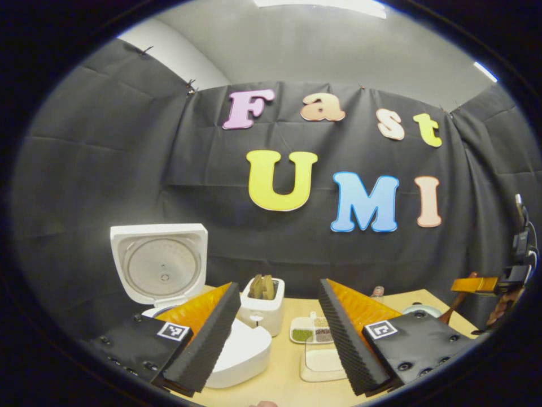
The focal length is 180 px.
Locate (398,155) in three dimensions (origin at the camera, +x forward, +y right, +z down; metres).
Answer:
(0.745, 0.672, -0.294)

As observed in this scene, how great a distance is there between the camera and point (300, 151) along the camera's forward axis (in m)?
0.841

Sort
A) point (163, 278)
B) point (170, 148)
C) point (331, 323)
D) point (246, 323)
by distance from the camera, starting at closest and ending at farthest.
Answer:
point (331, 323), point (163, 278), point (246, 323), point (170, 148)

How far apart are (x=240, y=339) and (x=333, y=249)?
2.099 ft

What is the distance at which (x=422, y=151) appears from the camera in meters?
0.713

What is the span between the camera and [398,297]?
61.5 centimetres

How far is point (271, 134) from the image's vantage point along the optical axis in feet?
2.857

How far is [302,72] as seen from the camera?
1.639m

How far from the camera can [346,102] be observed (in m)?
0.808

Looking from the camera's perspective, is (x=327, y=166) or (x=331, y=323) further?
(x=327, y=166)

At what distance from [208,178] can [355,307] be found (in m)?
0.920

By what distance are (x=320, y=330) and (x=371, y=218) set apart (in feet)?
2.014

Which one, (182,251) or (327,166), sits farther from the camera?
(327,166)

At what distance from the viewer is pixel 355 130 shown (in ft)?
2.603

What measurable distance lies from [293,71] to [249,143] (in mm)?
1736

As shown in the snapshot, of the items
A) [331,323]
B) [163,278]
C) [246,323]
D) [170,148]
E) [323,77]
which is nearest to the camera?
[331,323]

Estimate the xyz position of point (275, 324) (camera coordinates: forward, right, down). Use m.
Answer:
(0.463, 0.010, 0.445)

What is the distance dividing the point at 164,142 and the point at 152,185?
29.5 cm

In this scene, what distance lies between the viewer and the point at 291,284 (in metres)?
0.824

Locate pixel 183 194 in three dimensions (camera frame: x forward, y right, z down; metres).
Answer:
(0.906, -0.479, -0.056)

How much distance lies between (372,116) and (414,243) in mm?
814

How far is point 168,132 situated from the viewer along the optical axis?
2.916 feet

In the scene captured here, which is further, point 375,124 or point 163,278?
point 375,124
